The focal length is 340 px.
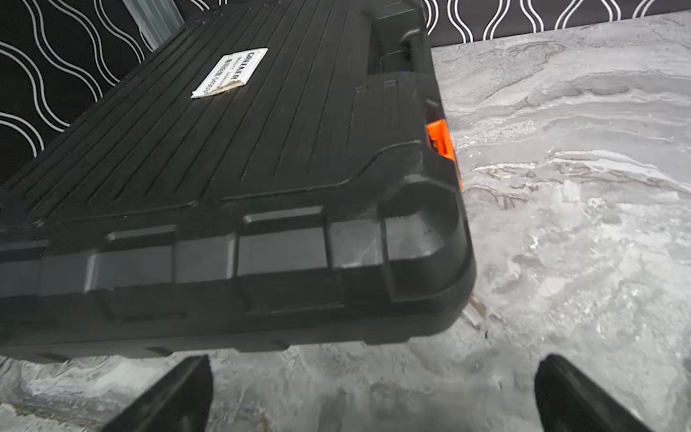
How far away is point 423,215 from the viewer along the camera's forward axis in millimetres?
125

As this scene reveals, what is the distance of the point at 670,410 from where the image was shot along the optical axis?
0.429 ft

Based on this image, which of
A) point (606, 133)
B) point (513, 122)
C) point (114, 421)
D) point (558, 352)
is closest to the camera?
point (114, 421)

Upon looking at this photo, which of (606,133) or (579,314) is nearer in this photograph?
(579,314)

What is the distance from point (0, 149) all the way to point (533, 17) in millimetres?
528

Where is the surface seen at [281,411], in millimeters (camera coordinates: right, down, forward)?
(-29, 85, 173)

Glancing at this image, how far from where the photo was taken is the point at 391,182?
0.135 m

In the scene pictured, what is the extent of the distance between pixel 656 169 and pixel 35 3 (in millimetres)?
527

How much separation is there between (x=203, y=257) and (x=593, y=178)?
229 millimetres

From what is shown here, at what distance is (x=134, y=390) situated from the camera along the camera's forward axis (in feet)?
0.660

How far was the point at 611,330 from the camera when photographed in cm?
15.3

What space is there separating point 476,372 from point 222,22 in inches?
15.01

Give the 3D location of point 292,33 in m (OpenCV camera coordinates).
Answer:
(-0.044, -0.148, 0.289)

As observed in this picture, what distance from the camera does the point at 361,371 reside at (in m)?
0.173

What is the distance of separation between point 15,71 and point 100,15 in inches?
4.72

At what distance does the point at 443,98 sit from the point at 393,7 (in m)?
0.087

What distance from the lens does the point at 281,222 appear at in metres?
0.140

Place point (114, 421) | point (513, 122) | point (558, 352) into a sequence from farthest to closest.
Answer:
1. point (513, 122)
2. point (558, 352)
3. point (114, 421)

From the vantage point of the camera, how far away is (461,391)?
15.6 centimetres

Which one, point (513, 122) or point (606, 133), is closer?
point (606, 133)

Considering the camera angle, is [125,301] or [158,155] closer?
[125,301]

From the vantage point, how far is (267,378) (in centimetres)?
18.5

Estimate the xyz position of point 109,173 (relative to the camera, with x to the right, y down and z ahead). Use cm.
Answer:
(-12.8, -2.3, 20.0)
